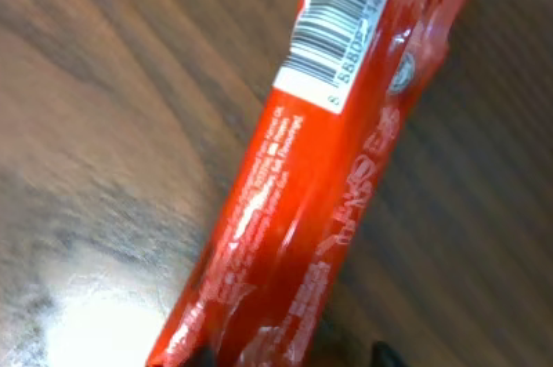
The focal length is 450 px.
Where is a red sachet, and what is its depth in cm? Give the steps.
Pixel: (367, 50)
Edges: (239, 177), (356, 227)
Apparent span = √((356 − 239)² + (227 − 177)²) = 127 px
Physical span ≈ 2.5 cm
Depth = focal length × physical span / apparent span = 450 × 2.5 / 127 = 8.9 cm
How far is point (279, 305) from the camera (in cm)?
8.7
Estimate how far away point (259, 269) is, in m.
0.086
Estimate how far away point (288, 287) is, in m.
0.087
